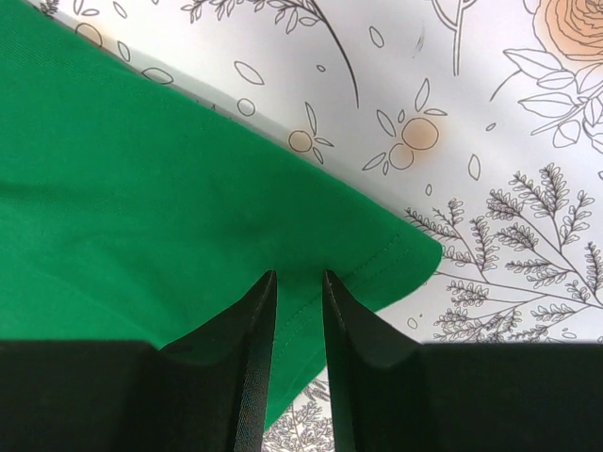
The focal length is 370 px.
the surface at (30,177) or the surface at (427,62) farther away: the surface at (30,177)
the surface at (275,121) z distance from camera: 13 cm
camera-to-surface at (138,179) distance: 14 cm
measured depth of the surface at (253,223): 15 cm
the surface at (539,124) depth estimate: 12 cm
